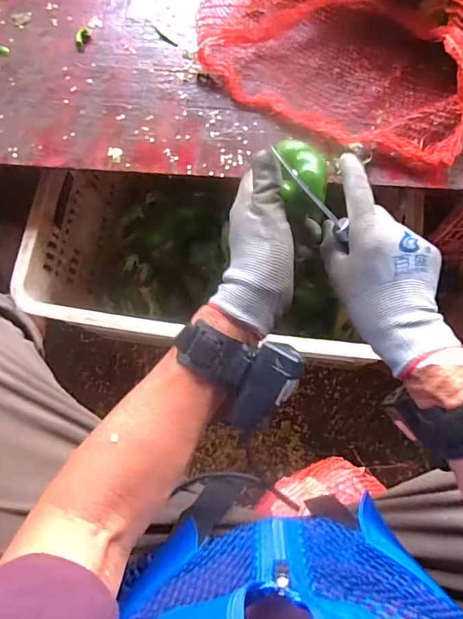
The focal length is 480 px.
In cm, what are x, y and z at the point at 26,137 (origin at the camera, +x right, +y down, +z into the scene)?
(-25.6, -21.7, 58.9)

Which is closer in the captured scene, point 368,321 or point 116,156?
point 368,321

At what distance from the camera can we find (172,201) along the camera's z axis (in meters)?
0.88

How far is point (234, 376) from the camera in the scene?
0.38 m

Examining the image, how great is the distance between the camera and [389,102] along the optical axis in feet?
1.77

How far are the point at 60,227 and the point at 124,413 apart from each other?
16.78 inches

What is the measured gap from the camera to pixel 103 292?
33.70 inches

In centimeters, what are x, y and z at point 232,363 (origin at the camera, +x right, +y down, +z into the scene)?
(0.1, 4.0, 37.2)

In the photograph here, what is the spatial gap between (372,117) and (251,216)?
28.1cm

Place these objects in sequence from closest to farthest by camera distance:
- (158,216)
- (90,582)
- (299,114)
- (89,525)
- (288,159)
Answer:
1. (90,582)
2. (89,525)
3. (288,159)
4. (299,114)
5. (158,216)

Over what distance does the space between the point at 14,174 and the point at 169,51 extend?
0.50 meters

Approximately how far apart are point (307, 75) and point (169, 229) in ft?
1.35

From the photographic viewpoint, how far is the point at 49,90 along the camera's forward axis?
0.60 metres

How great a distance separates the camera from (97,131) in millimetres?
581

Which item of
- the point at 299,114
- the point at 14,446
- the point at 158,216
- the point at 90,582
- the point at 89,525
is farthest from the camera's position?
the point at 158,216

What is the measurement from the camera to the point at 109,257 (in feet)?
2.78

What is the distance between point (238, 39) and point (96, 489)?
0.52 metres

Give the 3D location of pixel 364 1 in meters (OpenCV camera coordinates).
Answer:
(0.161, -0.374, 0.532)

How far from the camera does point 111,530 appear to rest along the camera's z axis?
1.134ft

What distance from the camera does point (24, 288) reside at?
2.032 ft

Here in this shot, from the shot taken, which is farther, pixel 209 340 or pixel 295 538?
pixel 209 340

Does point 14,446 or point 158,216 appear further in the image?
point 158,216

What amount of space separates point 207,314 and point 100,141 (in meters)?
0.33
